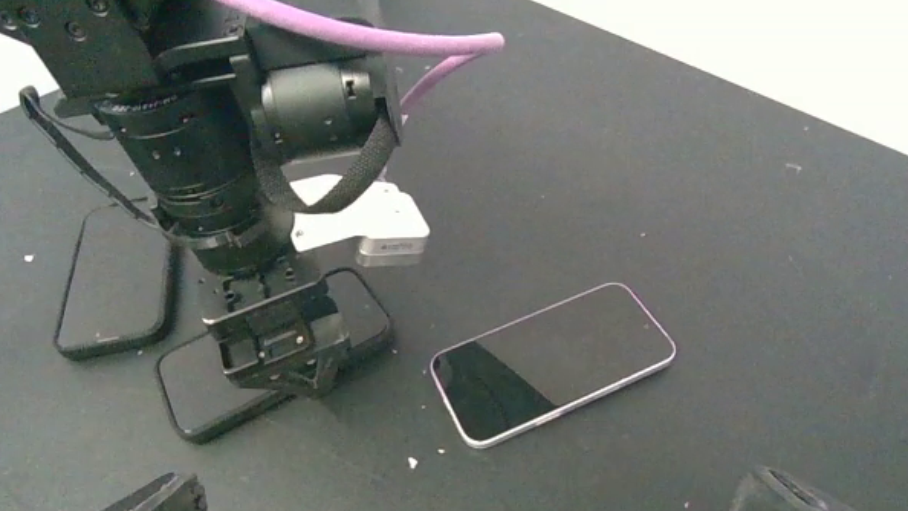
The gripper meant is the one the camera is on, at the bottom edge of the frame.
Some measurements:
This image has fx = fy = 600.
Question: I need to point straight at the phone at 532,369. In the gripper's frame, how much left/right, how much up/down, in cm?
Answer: 4.2 cm to the right; 13.6 cm down

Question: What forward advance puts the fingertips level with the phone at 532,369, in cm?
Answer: approximately 24.9 cm

